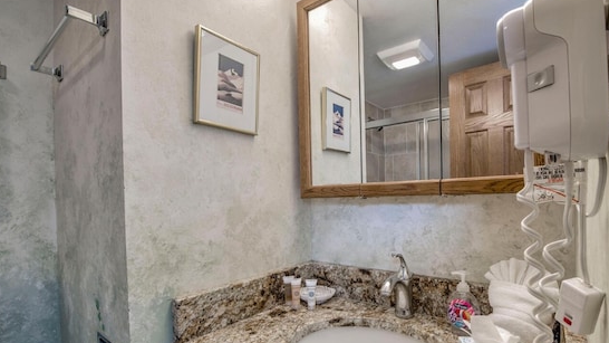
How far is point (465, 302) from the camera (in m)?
0.821
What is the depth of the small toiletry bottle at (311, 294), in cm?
103.6
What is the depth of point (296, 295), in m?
1.044
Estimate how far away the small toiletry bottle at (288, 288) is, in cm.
106.8
